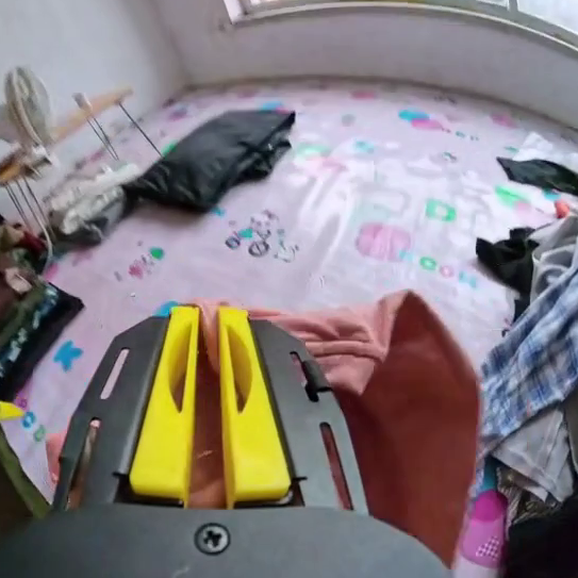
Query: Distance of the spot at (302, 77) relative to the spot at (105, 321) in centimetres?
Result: 163.3 cm.
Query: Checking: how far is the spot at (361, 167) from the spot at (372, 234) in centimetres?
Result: 30.4 cm.
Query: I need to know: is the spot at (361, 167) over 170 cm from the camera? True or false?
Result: False.
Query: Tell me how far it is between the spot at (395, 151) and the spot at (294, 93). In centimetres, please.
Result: 79.2 cm.
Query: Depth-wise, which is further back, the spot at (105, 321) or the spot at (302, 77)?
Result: The spot at (302, 77).
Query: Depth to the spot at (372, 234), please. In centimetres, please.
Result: 70.1 cm.
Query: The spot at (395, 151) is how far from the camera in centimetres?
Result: 92.8 cm.
